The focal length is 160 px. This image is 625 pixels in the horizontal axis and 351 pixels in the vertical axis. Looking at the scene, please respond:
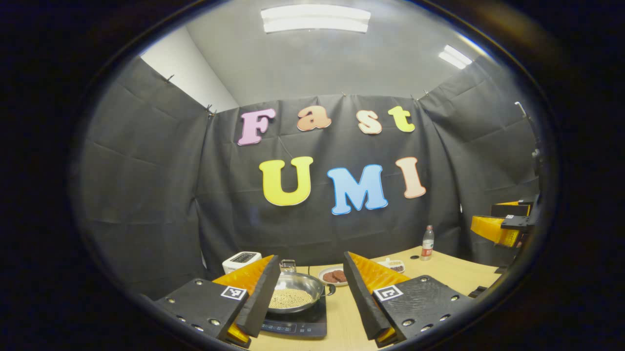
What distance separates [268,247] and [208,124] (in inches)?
49.75

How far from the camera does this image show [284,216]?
934mm

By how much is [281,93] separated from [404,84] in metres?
2.181

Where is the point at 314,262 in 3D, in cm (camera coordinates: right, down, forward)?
(0.7, 60.5, 87.0)

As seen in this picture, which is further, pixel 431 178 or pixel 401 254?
pixel 431 178

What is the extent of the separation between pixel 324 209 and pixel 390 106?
1164 millimetres

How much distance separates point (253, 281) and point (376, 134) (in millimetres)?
1218

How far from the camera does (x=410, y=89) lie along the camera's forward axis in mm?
1947

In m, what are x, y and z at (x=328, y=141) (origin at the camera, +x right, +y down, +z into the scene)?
(0.110, -0.297, 1.059)

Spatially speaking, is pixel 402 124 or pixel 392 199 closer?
pixel 392 199

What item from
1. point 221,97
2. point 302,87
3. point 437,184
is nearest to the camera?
point 437,184

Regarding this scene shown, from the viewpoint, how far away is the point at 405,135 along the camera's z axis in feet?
3.499

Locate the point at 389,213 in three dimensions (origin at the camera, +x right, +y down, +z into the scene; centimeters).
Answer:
(50.6, 26.1, 91.9)

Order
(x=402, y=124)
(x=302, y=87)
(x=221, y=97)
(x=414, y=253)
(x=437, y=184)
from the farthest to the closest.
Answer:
(x=302, y=87) → (x=221, y=97) → (x=402, y=124) → (x=437, y=184) → (x=414, y=253)

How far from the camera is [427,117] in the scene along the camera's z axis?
1036 millimetres

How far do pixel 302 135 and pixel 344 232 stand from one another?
0.802m

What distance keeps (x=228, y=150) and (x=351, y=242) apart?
3.721ft

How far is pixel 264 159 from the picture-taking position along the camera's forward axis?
3.371 feet

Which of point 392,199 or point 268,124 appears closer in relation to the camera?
point 392,199

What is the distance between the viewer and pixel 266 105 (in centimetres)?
118.2

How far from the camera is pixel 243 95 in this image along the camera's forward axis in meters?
2.236

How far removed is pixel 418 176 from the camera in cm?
96.7

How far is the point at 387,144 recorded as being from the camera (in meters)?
1.053
